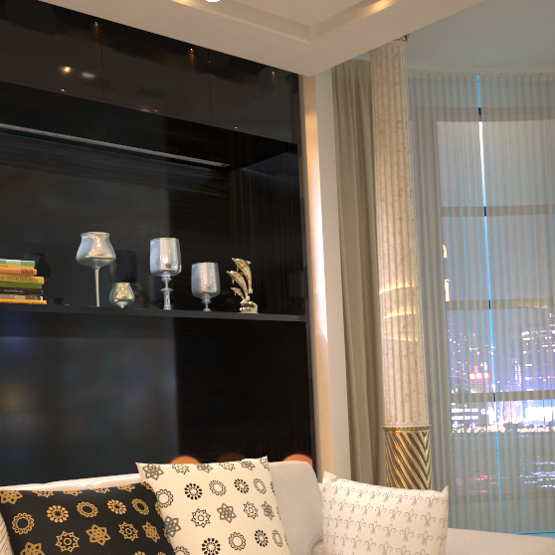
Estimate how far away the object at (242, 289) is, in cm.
454.4
